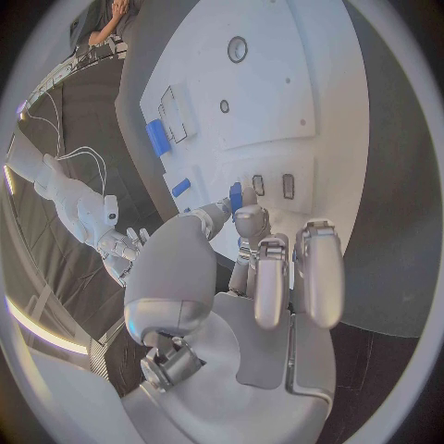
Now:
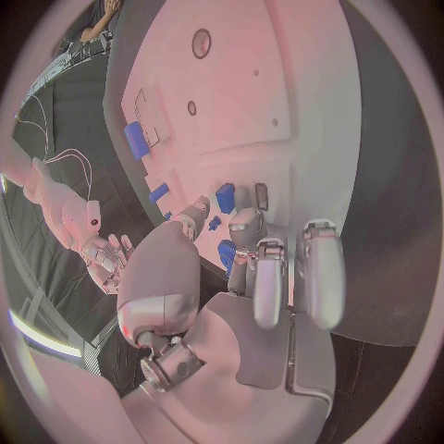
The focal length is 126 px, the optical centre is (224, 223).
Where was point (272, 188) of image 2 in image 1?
[298, 178]
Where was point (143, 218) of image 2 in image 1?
[155, 218]
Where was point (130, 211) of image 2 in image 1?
[141, 211]
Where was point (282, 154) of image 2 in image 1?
[307, 150]
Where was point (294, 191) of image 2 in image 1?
[316, 181]
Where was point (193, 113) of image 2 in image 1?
[226, 111]
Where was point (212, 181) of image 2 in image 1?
[239, 175]
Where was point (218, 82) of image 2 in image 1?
[252, 85]
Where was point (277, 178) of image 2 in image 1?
[303, 170]
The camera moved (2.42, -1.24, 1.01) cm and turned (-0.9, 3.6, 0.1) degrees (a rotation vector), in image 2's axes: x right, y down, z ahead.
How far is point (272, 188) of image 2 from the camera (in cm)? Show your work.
Same point in image 1: (298, 178)
Lens distortion: too large to triangulate
Depth by eye ≈ 10.1 cm
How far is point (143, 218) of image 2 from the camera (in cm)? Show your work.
Same point in image 1: (155, 218)
Lens distortion: too large to triangulate
Depth by eye ≈ 108.7 cm
